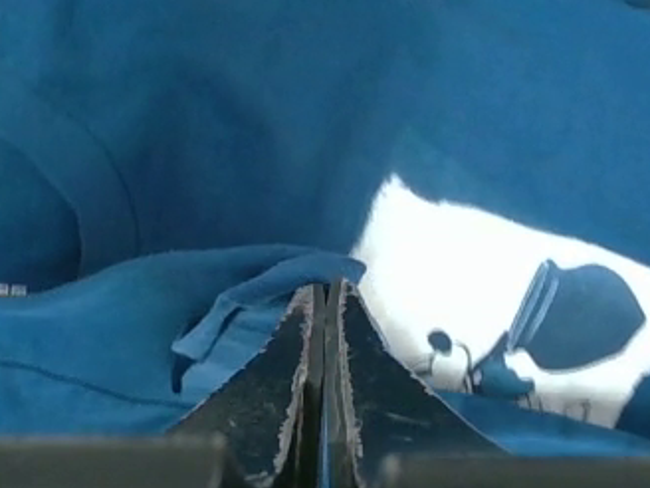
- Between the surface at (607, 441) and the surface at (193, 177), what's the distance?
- Approximately 25.9 centimetres.
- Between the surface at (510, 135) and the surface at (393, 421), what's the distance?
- Approximately 25.1 centimetres.
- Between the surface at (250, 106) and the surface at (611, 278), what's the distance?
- Approximately 19.9 centimetres.
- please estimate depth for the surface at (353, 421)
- Approximately 8.4 centimetres.
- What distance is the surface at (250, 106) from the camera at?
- Approximately 27.6 centimetres.
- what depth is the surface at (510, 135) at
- Approximately 31.7 centimetres.
